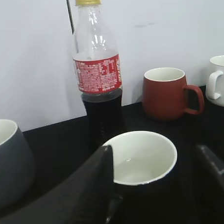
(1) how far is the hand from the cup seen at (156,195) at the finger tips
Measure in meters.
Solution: roughly 0.101 m
